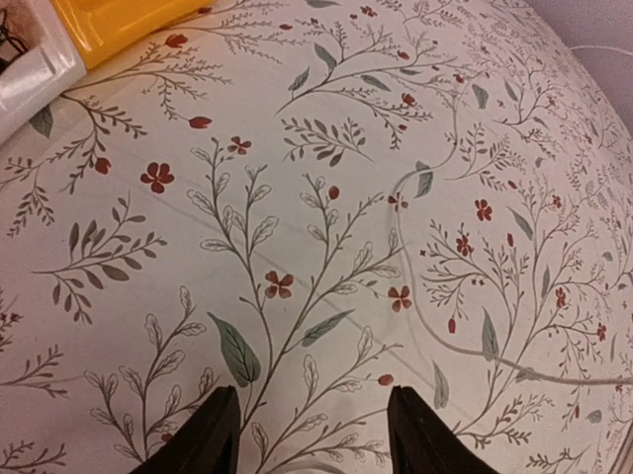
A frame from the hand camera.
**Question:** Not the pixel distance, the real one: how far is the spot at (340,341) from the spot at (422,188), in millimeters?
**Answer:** 104

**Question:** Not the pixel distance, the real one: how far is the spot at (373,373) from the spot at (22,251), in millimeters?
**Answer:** 180

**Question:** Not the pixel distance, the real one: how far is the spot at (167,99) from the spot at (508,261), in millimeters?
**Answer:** 234

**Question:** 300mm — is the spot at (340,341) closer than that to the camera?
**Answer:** yep

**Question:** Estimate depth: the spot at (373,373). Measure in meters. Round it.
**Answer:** 0.15

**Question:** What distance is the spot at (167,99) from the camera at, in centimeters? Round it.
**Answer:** 17

